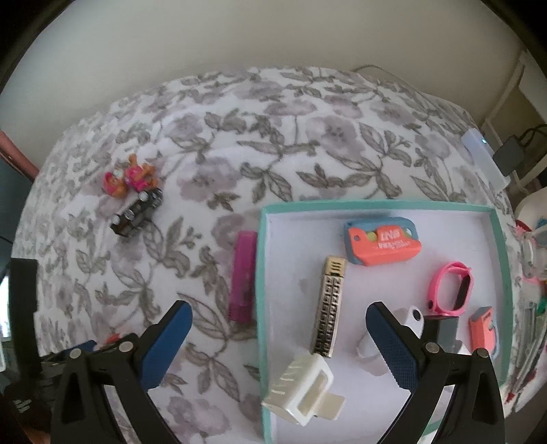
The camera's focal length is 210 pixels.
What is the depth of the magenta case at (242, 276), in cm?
18.6
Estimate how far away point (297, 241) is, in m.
0.186
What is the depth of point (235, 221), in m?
0.200
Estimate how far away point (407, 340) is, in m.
0.069
